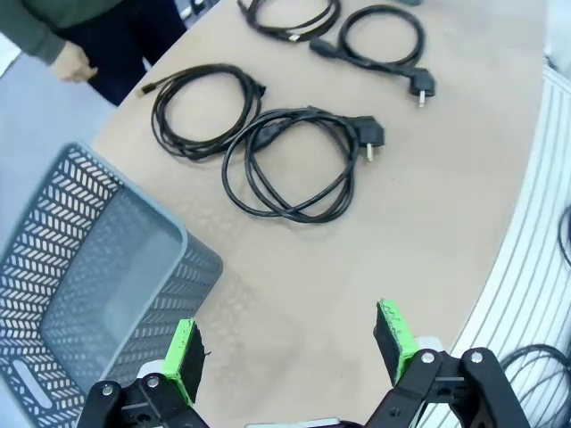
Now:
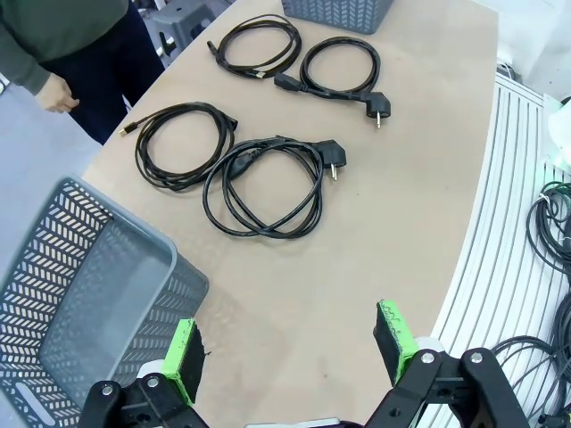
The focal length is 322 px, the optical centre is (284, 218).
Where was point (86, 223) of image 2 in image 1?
[93, 191]
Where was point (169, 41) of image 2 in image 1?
[197, 2]
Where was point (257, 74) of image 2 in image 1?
[290, 37]
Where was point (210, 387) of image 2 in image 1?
[217, 377]
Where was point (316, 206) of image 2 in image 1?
[347, 189]
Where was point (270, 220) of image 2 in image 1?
[295, 201]
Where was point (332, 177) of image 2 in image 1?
[367, 158]
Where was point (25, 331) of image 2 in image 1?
[25, 305]
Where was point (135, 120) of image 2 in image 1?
[153, 81]
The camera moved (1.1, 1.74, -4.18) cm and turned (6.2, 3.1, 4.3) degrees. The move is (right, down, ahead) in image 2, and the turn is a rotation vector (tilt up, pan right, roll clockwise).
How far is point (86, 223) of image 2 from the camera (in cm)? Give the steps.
Same point in image 1: (93, 191)
Lens distortion: too large to triangulate
Depth by eye ≈ 41.0 cm
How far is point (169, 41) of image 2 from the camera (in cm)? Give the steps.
Same point in image 1: (197, 2)
Lens distortion: too large to triangulate
Depth by eye ≈ 163.0 cm
